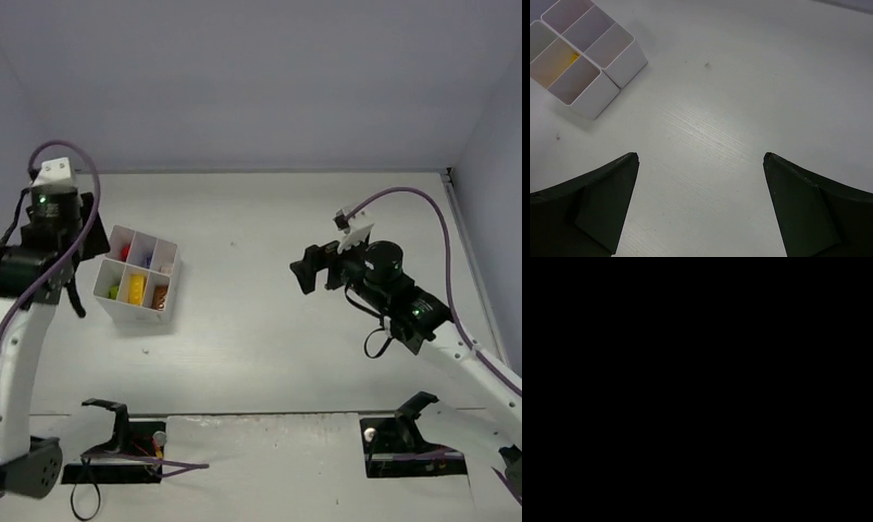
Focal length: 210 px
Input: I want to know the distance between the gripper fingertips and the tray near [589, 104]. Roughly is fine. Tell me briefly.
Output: I estimate 35 cm.
